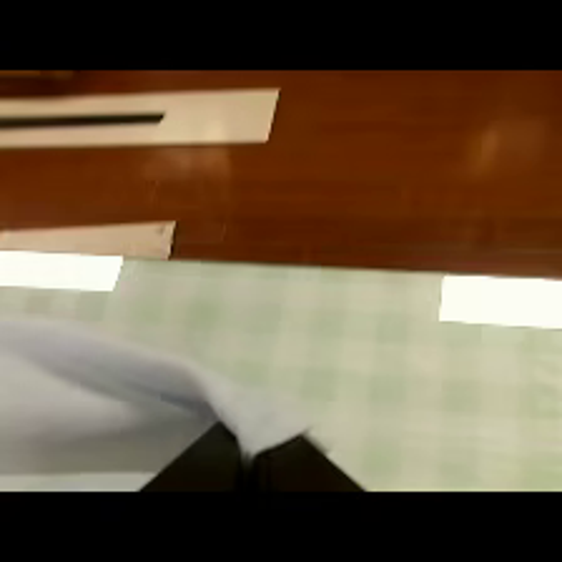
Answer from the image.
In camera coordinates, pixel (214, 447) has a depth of 156 millimeters.
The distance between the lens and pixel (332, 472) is 142 millimeters.
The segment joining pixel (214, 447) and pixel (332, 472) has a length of 33 millimeters.
